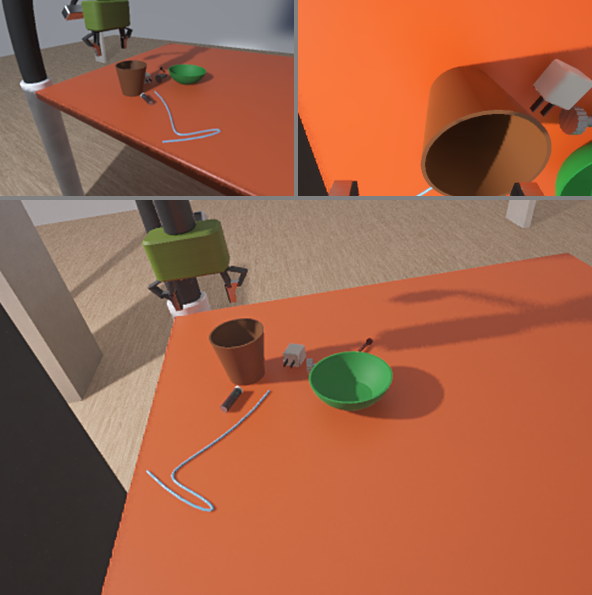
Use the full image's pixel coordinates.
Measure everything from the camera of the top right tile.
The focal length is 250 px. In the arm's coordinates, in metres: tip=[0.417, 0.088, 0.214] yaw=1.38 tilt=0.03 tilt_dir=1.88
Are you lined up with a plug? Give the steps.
Plug: at (560, 86)
Spot straight below the gripper: (419, 70)
Gap right in the picture ~ 0.117 m
Gap up in the picture ~ 0.000 m
Picture right, in the arm's axes = (cos(yaw), sin(yaw)) = (cos(1.38), sin(1.38)) = (0.190, 0.982)
Picture up, in the arm's axes = (-sin(yaw), cos(yaw)) = (-0.982, 0.190)
Move = gap right * picture right + gap up * picture up = 0.117 * (0.190, 0.982) + 0.000 * (-0.982, 0.190) = (0.022, 0.115) m
New position = tip + move = (0.417, 0.088) + (0.022, 0.115) = (0.439, 0.203) m
Length of the move = sqrt(0.022**2 + 0.115**2) = 0.117 m
Lined up (within 0.02 m)? 0.117 >= 0.02, so no
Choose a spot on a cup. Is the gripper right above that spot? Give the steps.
Cup: at (479, 142)
Spot straight below the gripper: (419, 70)
Gap right in the picture ~ 0.057 m
Gap up in the picture ~ -0.056 m
Picture right, in the arm's axes = (cos(yaw), sin(yaw)) = (cos(1.38), sin(1.38)) = (0.190, 0.982)
Picture up, in the arm's axes = (-sin(yaw), cos(yaw)) = (-0.982, 0.190)
Move = gap right * picture right + gap up * picture up = 0.057 * (0.190, 0.982) + (-0.056) * (-0.982, 0.190) = (0.066, 0.045) m
New position = tip + move = (0.417, 0.088) + (0.066, 0.045) = (0.483, 0.133) m
Length of the move = sqrt(0.066**2 + 0.045**2) = 0.080 m
Lined up (within 0.02 m)? 0.080 >= 0.02, so no
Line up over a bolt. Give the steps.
Bolt: at (580, 120)
Spot straight below the gripper: (419, 70)
Gap right in the picture ~ 0.150 m
Gap up in the picture ~ -0.038 m
Picture right, in the arm's axes = (cos(yaw), sin(yaw)) = (cos(1.38), sin(1.38)) = (0.190, 0.982)
Picture up, in the arm's axes = (-sin(yaw), cos(yaw)) = (-0.982, 0.190)
Move = gap right * picture right + gap up * picture up = 0.150 * (0.190, 0.982) + (-0.038) * (-0.982, 0.190) = (0.066, 0.140) m
New position = tip + move = (0.417, 0.088) + (0.066, 0.140) = (0.483, 0.228) m
Length of the move = sqrt(0.066**2 + 0.140**2) = 0.155 m
Lined up already (within 0.02 m)? 0.155 >= 0.02, so no
